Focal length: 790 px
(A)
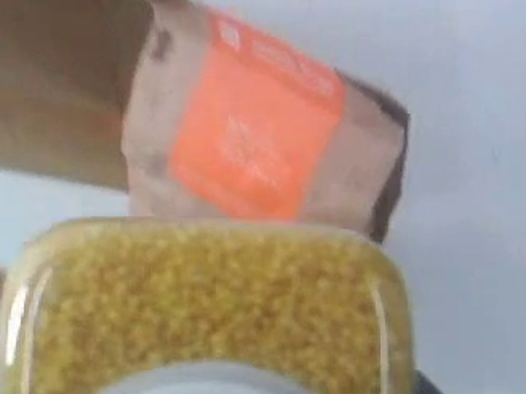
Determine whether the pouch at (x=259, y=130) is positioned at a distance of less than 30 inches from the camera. Yes
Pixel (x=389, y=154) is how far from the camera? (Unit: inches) The distance from the camera to pixel (x=389, y=154) is 12.4 inches.
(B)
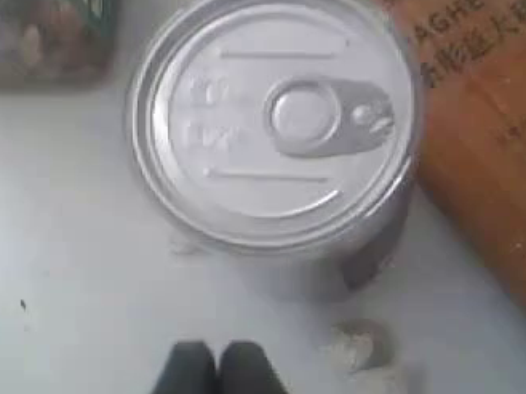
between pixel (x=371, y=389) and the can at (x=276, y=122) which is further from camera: Of pixel (x=371, y=389) and the can at (x=276, y=122), the more distant from the viewpoint is pixel (x=371, y=389).
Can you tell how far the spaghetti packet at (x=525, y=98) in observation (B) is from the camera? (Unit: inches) From the lens, the spaghetti packet at (x=525, y=98) in observation (B) is about 11.3 inches away.
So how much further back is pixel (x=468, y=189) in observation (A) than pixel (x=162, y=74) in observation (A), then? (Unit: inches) The depth of pixel (x=468, y=189) in observation (A) minus the depth of pixel (x=162, y=74) in observation (A) comes out to 5.7 inches.
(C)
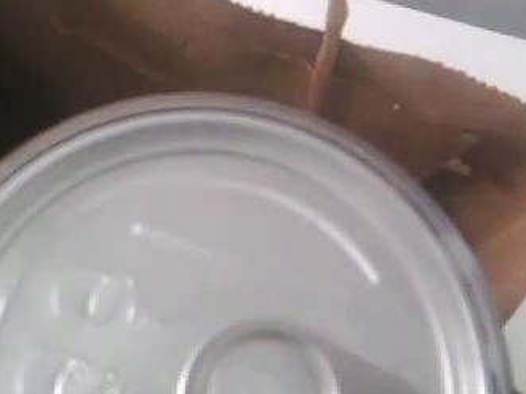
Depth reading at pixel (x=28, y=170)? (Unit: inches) Relative to the camera, pixel (x=28, y=170) sits at a depth of 4.2 inches.
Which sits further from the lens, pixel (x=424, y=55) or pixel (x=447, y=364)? Of pixel (x=447, y=364) and pixel (x=424, y=55), the more remote from the camera is pixel (x=424, y=55).
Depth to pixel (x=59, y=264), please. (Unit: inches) Along the camera's viewing axis, pixel (x=59, y=264) is 4.2 inches out.
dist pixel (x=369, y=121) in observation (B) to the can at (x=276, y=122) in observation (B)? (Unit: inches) Pixel (x=369, y=121) in observation (B) and the can at (x=276, y=122) in observation (B) are 0.9 inches apart.
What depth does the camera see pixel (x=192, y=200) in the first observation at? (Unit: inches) The range from the camera to pixel (x=192, y=200) in the first observation is 14.9 inches.
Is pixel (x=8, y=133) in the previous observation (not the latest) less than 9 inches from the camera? No
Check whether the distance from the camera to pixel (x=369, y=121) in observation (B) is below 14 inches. Yes
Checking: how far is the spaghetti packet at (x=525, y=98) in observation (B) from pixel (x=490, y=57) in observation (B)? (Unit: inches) The distance from the spaghetti packet at (x=525, y=98) in observation (B) to pixel (x=490, y=57) in observation (B) is 0.8 inches.
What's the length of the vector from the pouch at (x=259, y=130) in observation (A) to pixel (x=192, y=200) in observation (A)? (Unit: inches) The straight-line distance between the pouch at (x=259, y=130) in observation (A) and pixel (x=192, y=200) in observation (A) is 2.3 inches.
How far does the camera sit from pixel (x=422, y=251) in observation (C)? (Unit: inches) The camera sees pixel (x=422, y=251) in observation (C) at a depth of 4.5 inches.
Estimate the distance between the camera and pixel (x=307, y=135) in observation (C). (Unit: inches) The camera sees pixel (x=307, y=135) in observation (C) at a depth of 4.5 inches.
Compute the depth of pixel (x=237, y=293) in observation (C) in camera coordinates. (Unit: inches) The image puts pixel (x=237, y=293) in observation (C) at a depth of 4.3 inches.
